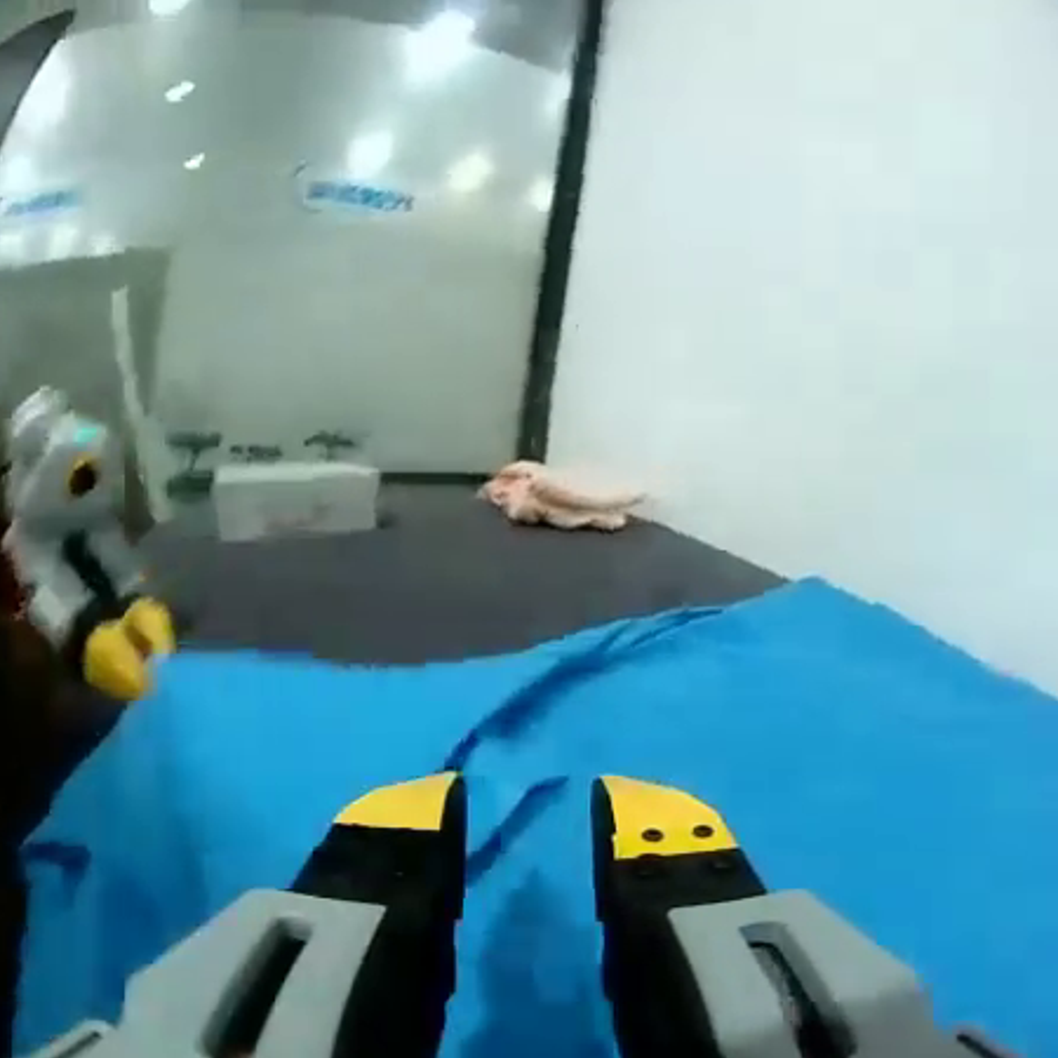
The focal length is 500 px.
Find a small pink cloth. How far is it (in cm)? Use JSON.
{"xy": [530, 492], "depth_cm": 63.6}
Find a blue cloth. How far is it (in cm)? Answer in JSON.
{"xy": [838, 786], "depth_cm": 19.3}
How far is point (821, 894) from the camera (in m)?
0.130
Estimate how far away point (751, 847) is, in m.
0.158
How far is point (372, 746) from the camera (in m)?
0.192
